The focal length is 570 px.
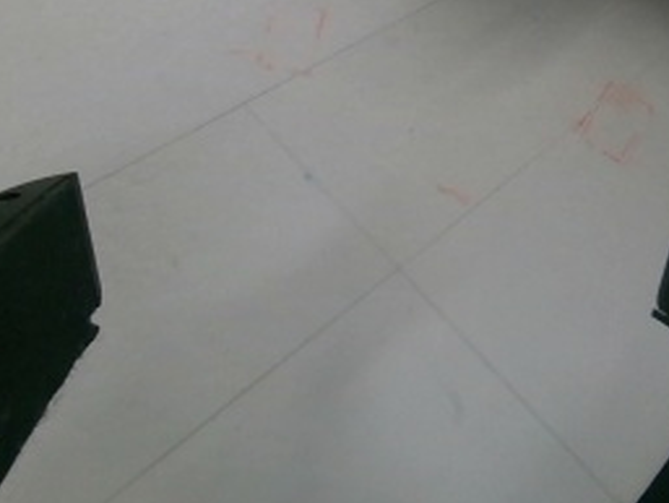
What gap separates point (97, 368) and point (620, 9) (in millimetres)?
304

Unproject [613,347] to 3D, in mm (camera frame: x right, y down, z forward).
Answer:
(102, 35, 205)

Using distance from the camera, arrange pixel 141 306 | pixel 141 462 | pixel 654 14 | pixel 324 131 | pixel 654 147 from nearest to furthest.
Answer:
pixel 141 462, pixel 141 306, pixel 324 131, pixel 654 147, pixel 654 14

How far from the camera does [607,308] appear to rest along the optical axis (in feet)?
0.697

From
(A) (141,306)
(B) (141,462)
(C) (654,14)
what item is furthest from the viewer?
(C) (654,14)

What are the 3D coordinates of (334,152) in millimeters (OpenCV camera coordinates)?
(0, -40, 226)

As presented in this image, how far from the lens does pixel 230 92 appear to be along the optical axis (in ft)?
0.758

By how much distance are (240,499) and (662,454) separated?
0.141 metres

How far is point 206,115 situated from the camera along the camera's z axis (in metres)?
0.224

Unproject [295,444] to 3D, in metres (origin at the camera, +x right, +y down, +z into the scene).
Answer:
(-0.012, 0.059, 0.173)

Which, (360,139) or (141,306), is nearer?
(141,306)

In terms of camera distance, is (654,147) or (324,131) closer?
(324,131)

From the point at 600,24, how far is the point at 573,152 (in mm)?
90

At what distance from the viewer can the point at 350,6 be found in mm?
265

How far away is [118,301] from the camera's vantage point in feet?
0.607

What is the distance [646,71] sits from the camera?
0.276 meters

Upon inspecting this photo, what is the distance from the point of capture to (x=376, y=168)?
0.226m

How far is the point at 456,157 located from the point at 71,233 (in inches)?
7.14

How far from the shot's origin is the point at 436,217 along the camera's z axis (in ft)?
0.720

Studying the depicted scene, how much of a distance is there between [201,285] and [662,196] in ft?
0.648

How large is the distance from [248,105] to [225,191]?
1.66 inches

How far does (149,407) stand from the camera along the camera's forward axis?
0.172 meters

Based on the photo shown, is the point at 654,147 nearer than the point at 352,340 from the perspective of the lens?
No
